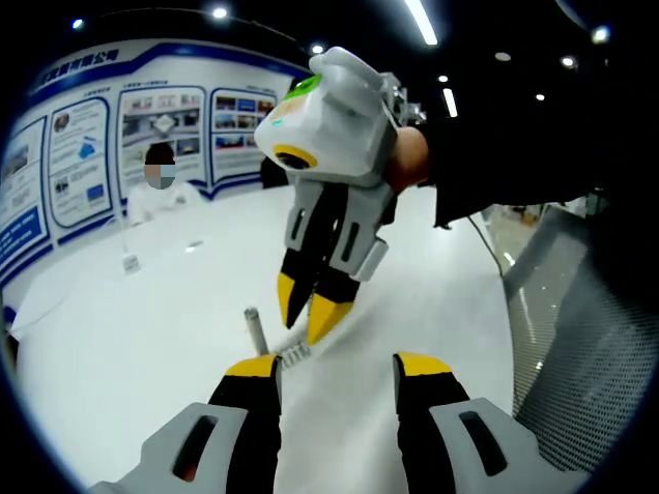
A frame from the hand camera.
Input: Who's closer to the camera, the spring at pixel (296, 354) or the surface at (360, 299)?
Output: I'd say the spring at pixel (296, 354).
Input: depth of the pin at pixel (253, 328)
Report lengths in m.
Output: Roughly 0.15 meters from the viewpoint.
Input: farther from camera: the surface at (220, 242) or the surface at (265, 370)?
Output: It would be the surface at (220, 242).
Input: Based on this photo, what's the distance between the spring at pixel (296, 354) and the pin at pixel (253, 328)? Report lengths in m.
Output: Straight line: 0.05 meters.
